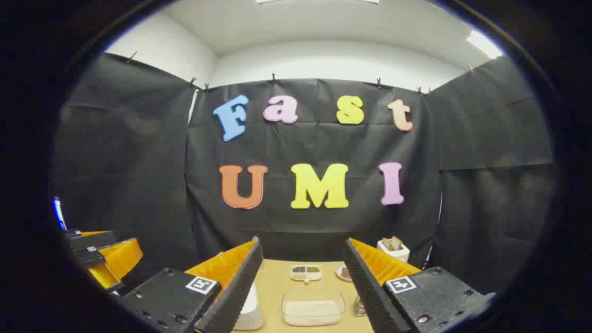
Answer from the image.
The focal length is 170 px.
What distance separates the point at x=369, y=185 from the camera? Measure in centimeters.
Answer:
The point at x=369, y=185 sits 99.0 centimeters from the camera.
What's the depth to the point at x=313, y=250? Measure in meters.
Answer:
The depth of the point at x=313, y=250 is 0.920 meters.
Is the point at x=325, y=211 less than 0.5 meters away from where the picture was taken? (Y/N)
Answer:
N
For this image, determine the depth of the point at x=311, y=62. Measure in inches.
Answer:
The point at x=311, y=62 sits 57.6 inches from the camera.
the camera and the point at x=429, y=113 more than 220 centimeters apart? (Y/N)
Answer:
N
